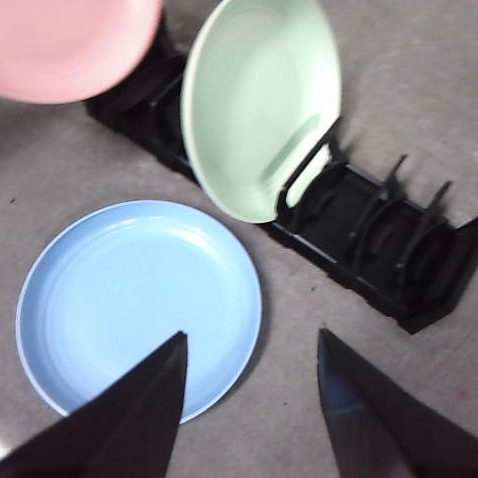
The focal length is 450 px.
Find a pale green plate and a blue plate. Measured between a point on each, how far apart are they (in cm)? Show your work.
Pale green plate: pixel (261, 92), depth ≈ 40.8 cm
Blue plate: pixel (141, 271), depth ≈ 41.4 cm
Gap in the image plane ≈ 19.7 cm
Depth gap = 41.4 - 40.8 = 0.6 cm
Total distance = √(gap in the image plane² + depth gap²) = √(19.7² + 0.6²) = 19.7 cm
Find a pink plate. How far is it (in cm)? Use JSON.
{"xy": [27, 50], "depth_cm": 34.7}
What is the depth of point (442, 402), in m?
0.39
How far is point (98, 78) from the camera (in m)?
0.36
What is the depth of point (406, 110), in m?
0.53
